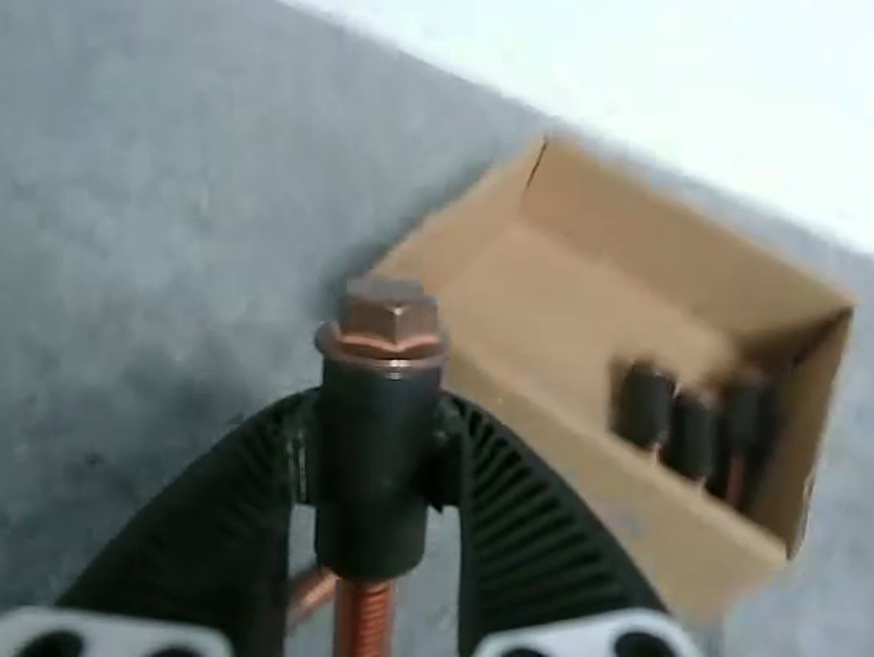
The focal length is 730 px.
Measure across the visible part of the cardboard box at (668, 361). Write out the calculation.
True span ≈ 16.8 cm
Endpoints: (482, 178), (807, 499)
Span in the image = √((807 - 482)² + (499 - 178)²) = 457 px
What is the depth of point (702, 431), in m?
0.28
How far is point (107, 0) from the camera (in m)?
0.45
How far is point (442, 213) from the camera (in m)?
0.28
